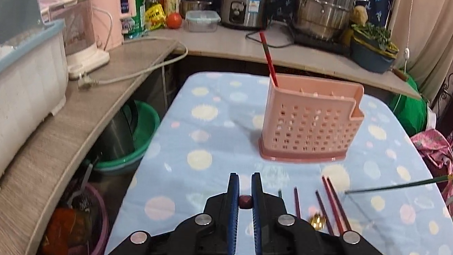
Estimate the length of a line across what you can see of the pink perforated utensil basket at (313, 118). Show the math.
Real size: about 15.9 cm
Opposite edges: (307, 161), (318, 77)
Apparent size = sqrt((318 - 307)^2 + (161 - 77)^2) = 85 px
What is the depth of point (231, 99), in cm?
53.7
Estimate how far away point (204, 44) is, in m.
0.724
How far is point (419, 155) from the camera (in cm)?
43.9
